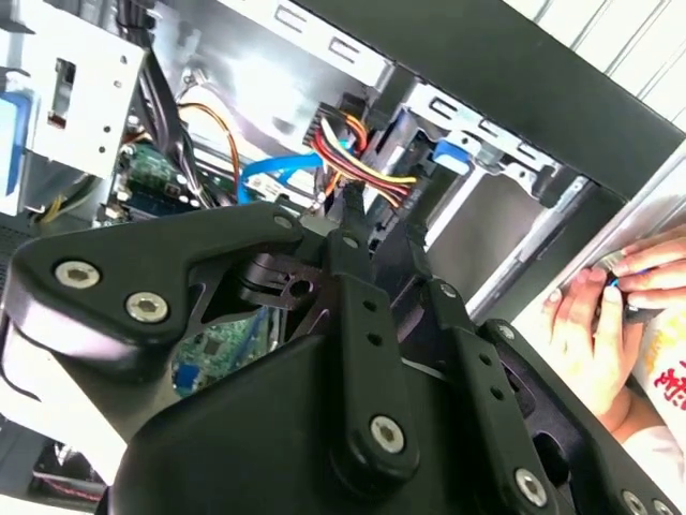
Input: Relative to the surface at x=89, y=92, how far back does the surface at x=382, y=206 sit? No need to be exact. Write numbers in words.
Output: five centimetres
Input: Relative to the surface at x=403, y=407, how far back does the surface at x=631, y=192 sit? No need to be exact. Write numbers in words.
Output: thirteen centimetres
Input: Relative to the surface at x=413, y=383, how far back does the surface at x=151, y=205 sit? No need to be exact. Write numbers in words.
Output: twenty-five centimetres
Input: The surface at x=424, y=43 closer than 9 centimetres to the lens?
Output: no
